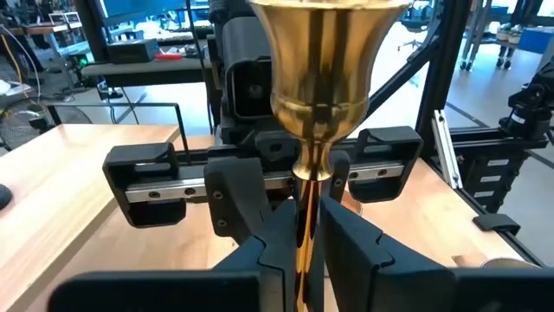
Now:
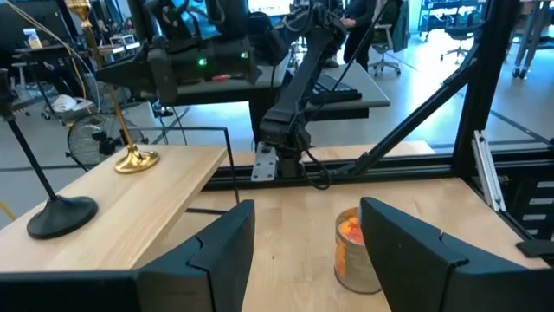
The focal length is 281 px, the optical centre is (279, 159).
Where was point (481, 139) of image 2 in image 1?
[441, 119]
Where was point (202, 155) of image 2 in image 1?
[150, 134]
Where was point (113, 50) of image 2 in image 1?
[54, 29]
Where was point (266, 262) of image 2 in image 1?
[225, 249]
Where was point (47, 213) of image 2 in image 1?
out of view
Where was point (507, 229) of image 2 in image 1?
[464, 205]
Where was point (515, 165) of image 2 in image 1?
[470, 145]
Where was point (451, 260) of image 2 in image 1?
on the gripper
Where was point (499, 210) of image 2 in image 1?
[457, 187]
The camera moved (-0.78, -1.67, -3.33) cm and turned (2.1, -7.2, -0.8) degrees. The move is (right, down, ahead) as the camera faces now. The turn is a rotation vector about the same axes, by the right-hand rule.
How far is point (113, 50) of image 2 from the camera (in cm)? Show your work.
In image 1: (54, 29)
Lens distortion: small
With the camera's turn undone = (54, 29) rotated by (-2.1, 7.2, 0.8) degrees = (111, 49)
Disparity in x = 111 - 113 = -2 px, too small to triangulate
Depth: about 407.0 cm
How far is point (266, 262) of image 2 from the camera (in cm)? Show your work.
In image 1: (225, 249)
Lens distortion: small
With the camera's turn undone = (225, 249) rotated by (-2.1, 7.2, 0.8) degrees = (259, 258)
Disparity in x = 259 - 266 = -7 px, too small to triangulate
Depth: about 43.3 cm
